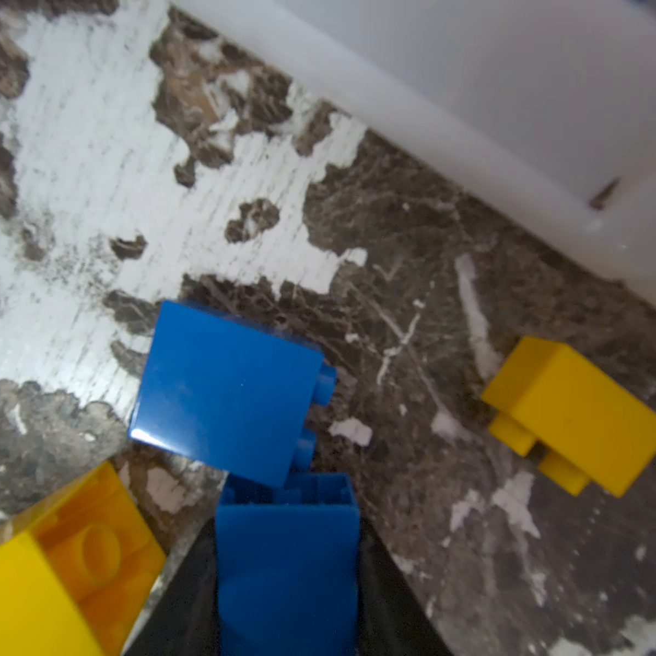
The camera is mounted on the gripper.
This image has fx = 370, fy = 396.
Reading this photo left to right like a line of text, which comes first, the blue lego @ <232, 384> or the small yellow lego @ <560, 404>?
the blue lego
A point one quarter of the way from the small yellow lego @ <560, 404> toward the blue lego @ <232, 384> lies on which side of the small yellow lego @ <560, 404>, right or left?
left
